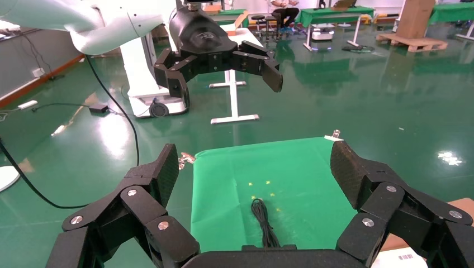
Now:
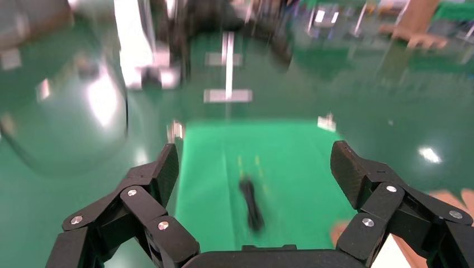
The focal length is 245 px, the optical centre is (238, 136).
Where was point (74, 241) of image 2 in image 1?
on the gripper
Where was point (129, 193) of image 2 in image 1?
on the gripper
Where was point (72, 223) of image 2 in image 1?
on the gripper
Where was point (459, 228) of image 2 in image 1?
on the gripper
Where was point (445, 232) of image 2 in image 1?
on the gripper
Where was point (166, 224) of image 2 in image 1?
on the gripper
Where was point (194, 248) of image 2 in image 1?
on the gripper
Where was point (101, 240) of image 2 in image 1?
on the gripper
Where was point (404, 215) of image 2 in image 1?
on the gripper
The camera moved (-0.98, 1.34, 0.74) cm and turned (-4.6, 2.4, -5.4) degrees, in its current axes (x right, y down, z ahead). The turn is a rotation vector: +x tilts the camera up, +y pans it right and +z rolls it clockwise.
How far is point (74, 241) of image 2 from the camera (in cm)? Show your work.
In image 1: it moves with the camera, so can't triangulate
Depth by eye: about 7.6 cm
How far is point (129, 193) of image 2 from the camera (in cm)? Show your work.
In image 1: it moves with the camera, so can't triangulate
Depth by eye: about 9.8 cm
